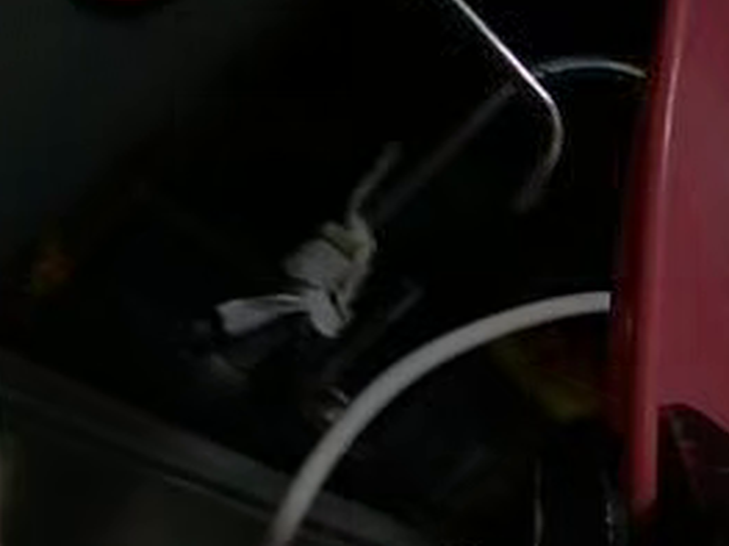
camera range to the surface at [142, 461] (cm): 57.7
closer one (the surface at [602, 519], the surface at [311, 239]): surface at [602, 519]
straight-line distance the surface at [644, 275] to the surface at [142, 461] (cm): 50.7
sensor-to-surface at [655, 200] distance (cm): 9.8
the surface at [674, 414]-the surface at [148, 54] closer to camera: surface at [674, 414]
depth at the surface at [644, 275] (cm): 9.6
